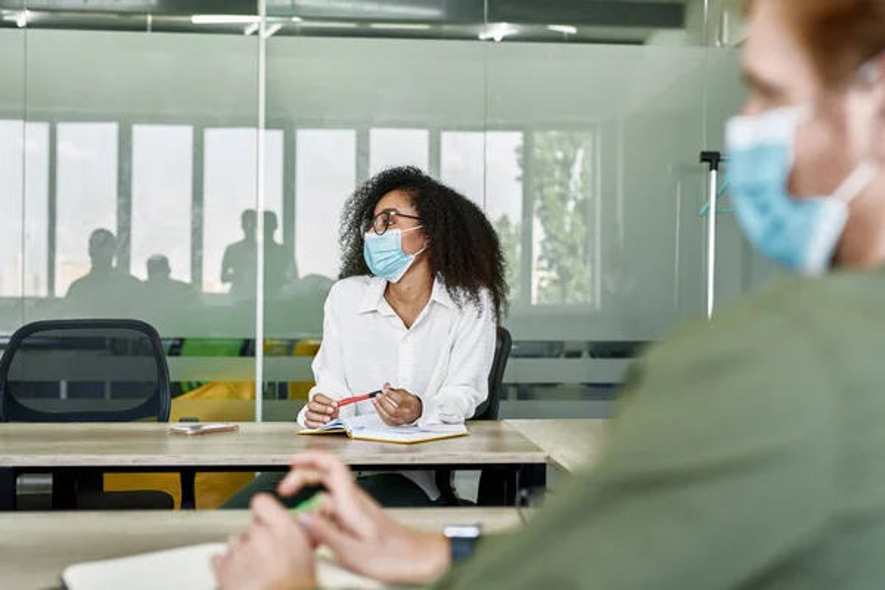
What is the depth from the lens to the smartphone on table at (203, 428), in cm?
271.5
